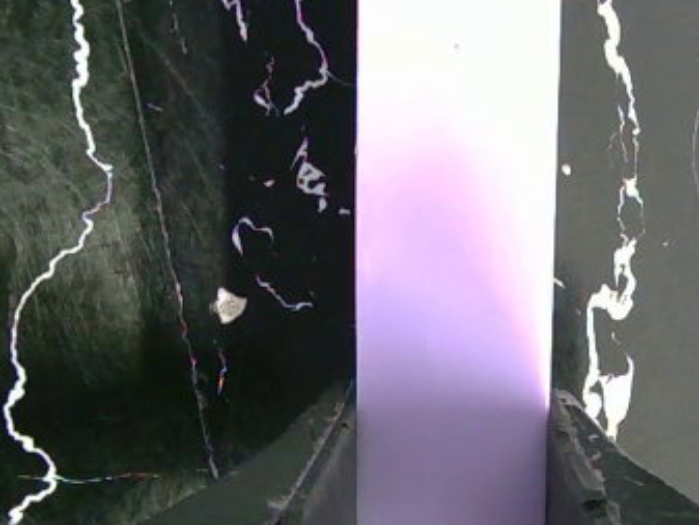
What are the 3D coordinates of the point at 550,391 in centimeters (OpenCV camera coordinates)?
(3.5, 2.3, 13.9)

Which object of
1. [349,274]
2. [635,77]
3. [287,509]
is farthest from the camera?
[635,77]

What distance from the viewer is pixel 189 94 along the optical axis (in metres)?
0.15

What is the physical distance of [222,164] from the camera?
0.15 m

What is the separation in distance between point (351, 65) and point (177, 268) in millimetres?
55

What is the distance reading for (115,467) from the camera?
0.14m

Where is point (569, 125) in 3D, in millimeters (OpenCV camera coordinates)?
(57, -36, 207)

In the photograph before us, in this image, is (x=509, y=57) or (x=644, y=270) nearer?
(x=509, y=57)

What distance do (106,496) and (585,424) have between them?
0.274ft

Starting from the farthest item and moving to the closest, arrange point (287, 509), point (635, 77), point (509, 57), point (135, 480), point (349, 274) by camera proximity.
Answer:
point (635, 77)
point (349, 274)
point (135, 480)
point (509, 57)
point (287, 509)

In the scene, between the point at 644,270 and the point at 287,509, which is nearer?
the point at 287,509

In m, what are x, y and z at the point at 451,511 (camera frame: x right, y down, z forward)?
(0.016, 0.040, 0.128)

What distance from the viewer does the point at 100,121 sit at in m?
0.14

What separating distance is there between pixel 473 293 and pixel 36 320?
0.231 ft

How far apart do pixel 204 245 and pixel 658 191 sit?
142 mm

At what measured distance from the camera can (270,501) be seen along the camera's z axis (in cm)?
9.1

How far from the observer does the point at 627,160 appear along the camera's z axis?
0.22 metres

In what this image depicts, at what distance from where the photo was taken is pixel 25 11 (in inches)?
5.32

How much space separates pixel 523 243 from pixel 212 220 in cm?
5.9

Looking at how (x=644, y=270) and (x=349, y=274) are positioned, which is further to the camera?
(x=644, y=270)

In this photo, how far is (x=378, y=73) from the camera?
124 mm

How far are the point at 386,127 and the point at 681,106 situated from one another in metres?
0.15

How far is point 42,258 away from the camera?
5.43 inches
